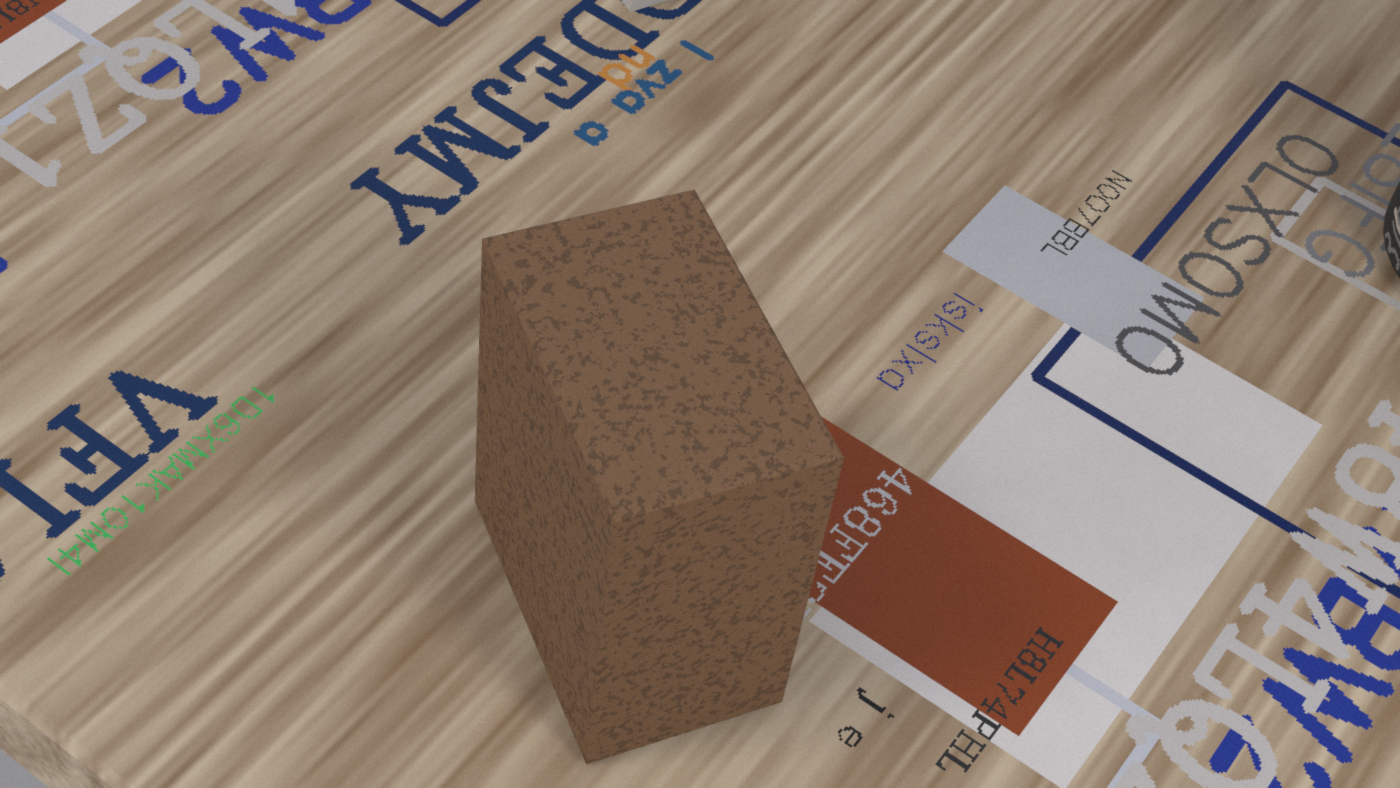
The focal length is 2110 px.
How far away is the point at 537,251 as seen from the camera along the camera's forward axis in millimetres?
375

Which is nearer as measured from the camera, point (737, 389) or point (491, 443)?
point (737, 389)

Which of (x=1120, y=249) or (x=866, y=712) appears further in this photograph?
(x=1120, y=249)

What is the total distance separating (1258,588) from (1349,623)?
20mm

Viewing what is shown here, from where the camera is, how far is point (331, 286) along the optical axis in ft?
1.55

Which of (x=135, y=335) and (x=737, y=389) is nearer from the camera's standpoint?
(x=737, y=389)

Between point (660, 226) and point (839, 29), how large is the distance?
0.18 metres

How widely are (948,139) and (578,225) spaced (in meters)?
0.17

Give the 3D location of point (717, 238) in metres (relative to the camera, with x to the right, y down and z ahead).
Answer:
(0.003, -0.028, 0.382)

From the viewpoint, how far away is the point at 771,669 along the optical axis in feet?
1.32

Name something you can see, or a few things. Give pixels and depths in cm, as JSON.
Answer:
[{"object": "box", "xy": [646, 470], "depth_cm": 34.7}]

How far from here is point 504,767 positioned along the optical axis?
0.40 metres

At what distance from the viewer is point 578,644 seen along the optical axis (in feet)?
1.26

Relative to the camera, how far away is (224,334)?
0.46 meters

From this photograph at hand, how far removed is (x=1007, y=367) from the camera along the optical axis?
18.82 inches

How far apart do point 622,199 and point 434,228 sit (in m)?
0.04

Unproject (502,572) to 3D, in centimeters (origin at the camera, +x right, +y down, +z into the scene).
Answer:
(-4.0, 3.6, 43.0)

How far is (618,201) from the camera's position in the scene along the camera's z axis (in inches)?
19.63
